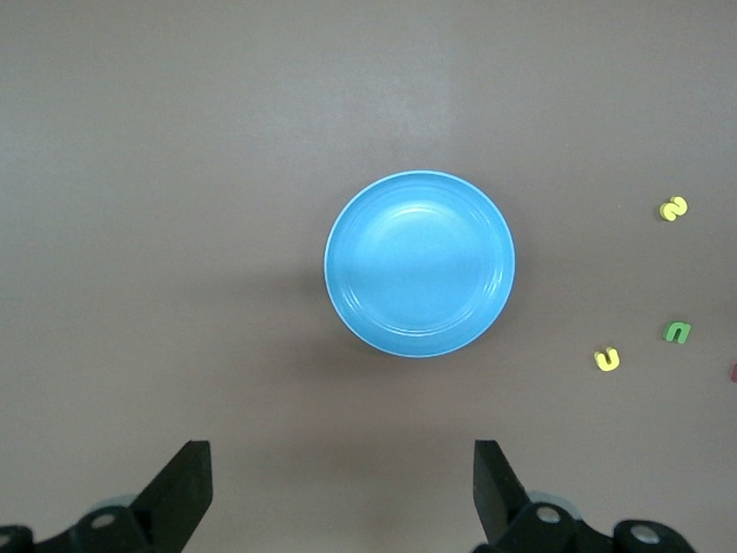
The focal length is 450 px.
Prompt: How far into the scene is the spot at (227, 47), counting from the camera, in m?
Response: 0.436m.

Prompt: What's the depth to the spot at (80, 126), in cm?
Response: 45.0cm.

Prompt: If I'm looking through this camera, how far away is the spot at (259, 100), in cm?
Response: 44.7cm.

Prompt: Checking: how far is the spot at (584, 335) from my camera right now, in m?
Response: 0.504m.

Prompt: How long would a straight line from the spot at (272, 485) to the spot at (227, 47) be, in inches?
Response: 19.1in.

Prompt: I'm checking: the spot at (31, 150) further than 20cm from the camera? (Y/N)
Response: Y.

